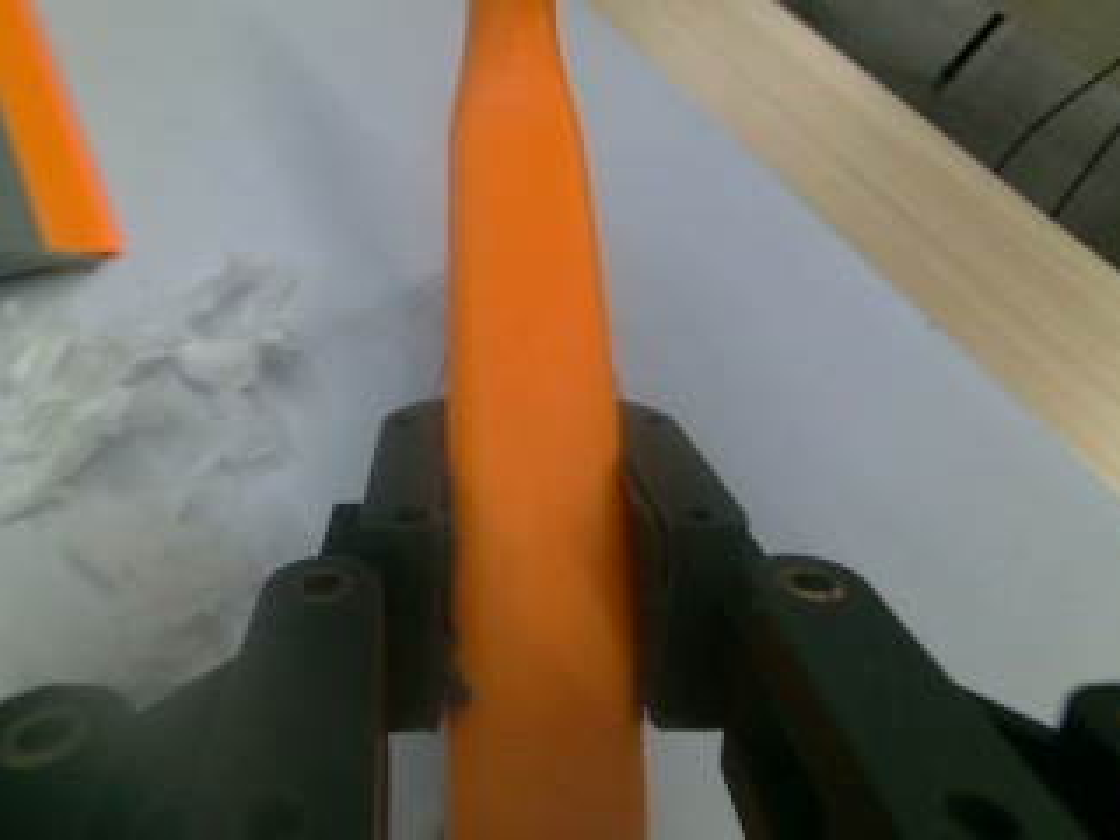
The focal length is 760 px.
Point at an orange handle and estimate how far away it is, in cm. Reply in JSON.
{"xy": [544, 736], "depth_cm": 7.6}
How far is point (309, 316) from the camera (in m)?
0.18
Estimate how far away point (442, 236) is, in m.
0.20
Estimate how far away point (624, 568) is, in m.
0.08
